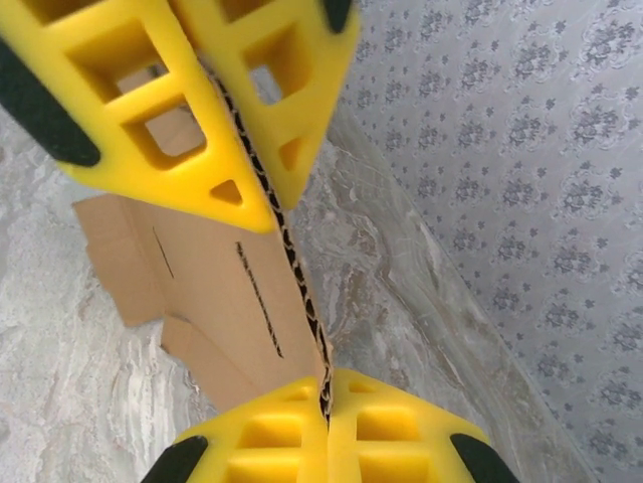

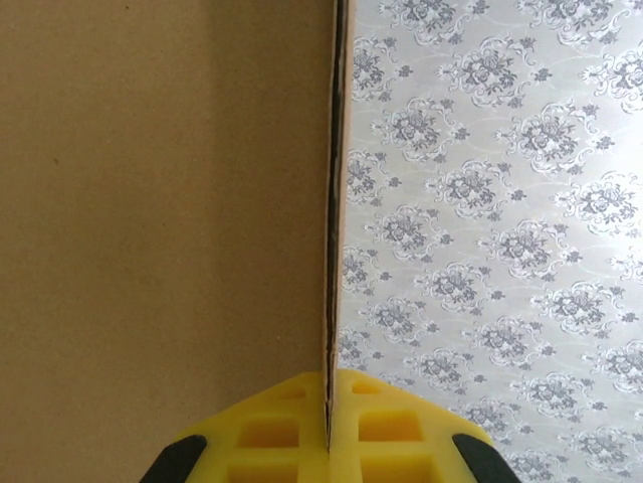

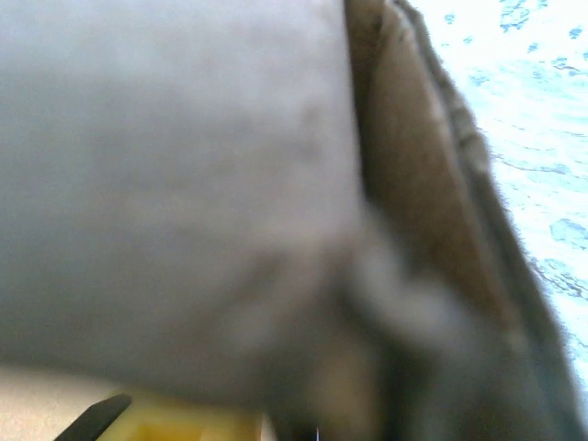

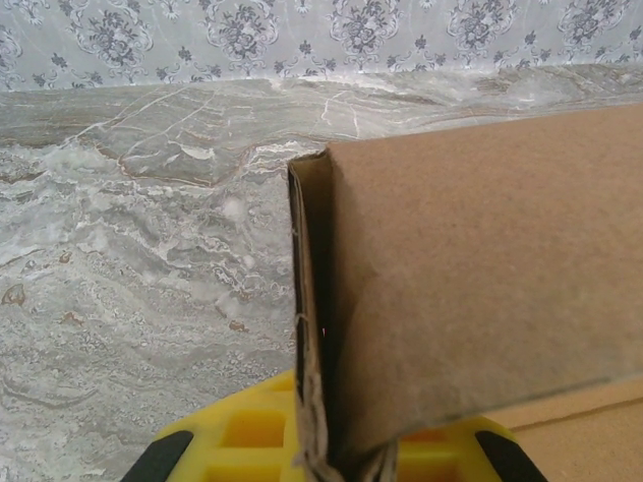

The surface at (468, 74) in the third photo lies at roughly 31.9 centimeters from the camera.
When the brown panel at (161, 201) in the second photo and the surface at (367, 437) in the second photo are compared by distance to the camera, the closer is the surface at (367, 437) in the second photo.
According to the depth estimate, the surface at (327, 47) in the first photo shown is 6.6 centimeters from the camera.
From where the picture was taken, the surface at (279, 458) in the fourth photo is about 5.8 centimeters away.
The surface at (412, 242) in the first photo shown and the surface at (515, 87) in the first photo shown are 27.6 centimeters apart.
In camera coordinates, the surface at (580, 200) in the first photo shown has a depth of 49.3 centimeters.
